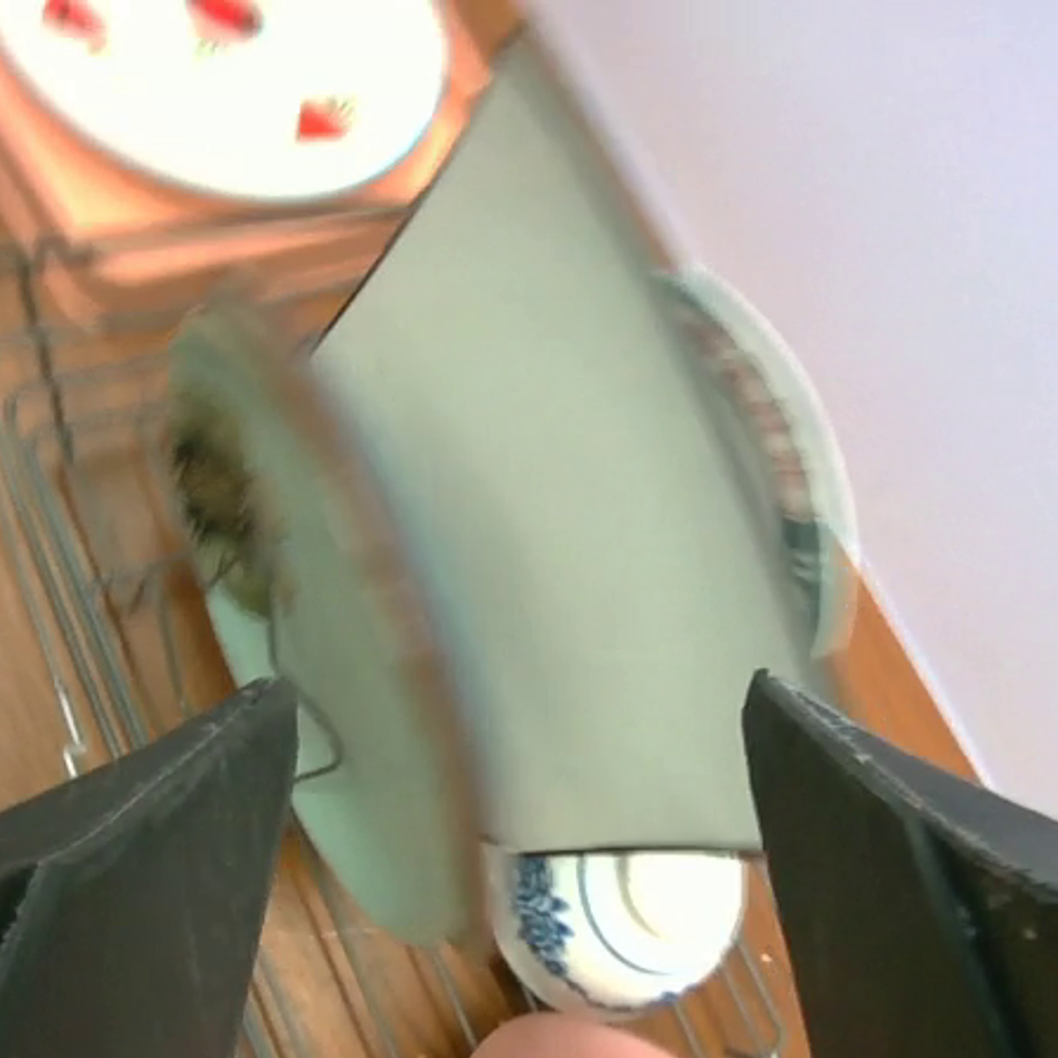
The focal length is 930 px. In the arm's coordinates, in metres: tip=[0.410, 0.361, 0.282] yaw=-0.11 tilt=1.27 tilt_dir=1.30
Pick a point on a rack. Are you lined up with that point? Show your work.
Rack: pixel (362, 1026)
Spot straight below the gripper: (228, 826)
Offset right in the image ~ 0.061 m
Offset up in the image ~ -0.075 m
Image right, in the arm's axes = (cos(yaw), sin(yaw)) = (cos(-0.11), sin(-0.11)) = (0.994, -0.110)
Image up, in the arm's axes = (-sin(yaw), cos(yaw)) = (0.110, 0.994)
Move = offset right * image right + offset up * image up = 0.061 * (0.994, -0.110) + (-0.075) * (0.110, 0.994) = (0.052, -0.081) m
Goal = tip + move = (0.410, 0.361) + (0.052, -0.081) = (0.462, 0.280) m
Distance to move = sqrt(0.052**2 + (-0.081)**2) = 0.096 m
Lined up (within 0.02 m)? 0.096 >= 0.02, so no
